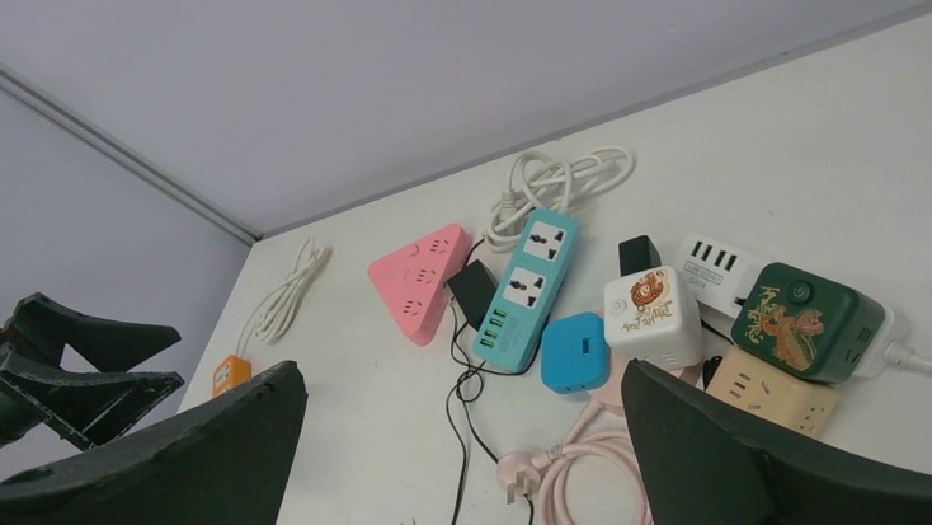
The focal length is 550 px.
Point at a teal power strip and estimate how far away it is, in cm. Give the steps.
Position in the image: (527, 290)
Endpoints: (496, 365), (560, 213)
Span in the image = √((560 - 496)² + (365 - 213)²) = 165 px
Physical span ≈ 15.7 cm
Distance from the camera = focal length · physical span / span in the image = 550 · 15.7 / 165 = 52.3 cm
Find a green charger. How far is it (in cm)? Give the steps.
Position in the image: (808, 322)
Endpoints: (751, 293), (863, 353)
Span in the image = √((863 - 751)² + (353 - 293)²) = 127 px
Physical span ≈ 7.2 cm
Distance from the camera = focal length · physical span / span in the image = 550 · 7.2 / 127 = 31.2 cm
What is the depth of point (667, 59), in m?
0.558
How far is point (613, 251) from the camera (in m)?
0.541
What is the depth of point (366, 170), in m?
0.843
